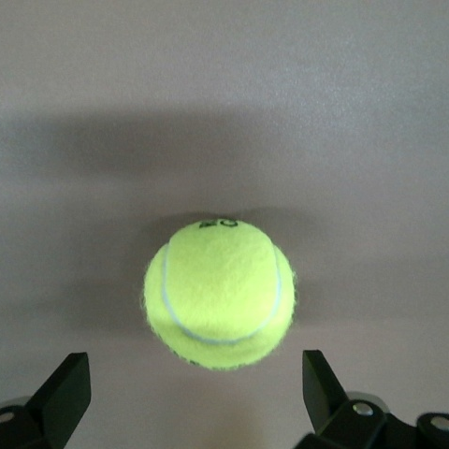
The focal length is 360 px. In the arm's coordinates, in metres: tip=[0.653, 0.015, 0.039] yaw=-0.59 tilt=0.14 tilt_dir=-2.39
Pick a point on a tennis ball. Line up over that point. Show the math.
Tennis ball: at (219, 290)
Where the gripper would land: (196, 357)
Gap right in the image ≈ 0.012 m
Gap up in the image ≈ 0.038 m
Image right, in the arm's axes = (cos(yaw), sin(yaw)) = (cos(-0.59), sin(-0.59)) = (0.831, -0.556)
Image up, in the arm's axes = (-sin(yaw), cos(yaw)) = (0.556, 0.831)
Move = gap right * image right + gap up * image up = 0.012 * (0.831, -0.556) + 0.038 * (0.556, 0.831) = (0.031, 0.025) m
New position = tip + move = (0.653, 0.015) + (0.031, 0.025) = (0.684, 0.040) m
Distance to move = sqrt(0.031^2 + 0.025^2) = 0.040 m
Lined up before the move (within 0.02 m)? 0.040 >= 0.02, so no
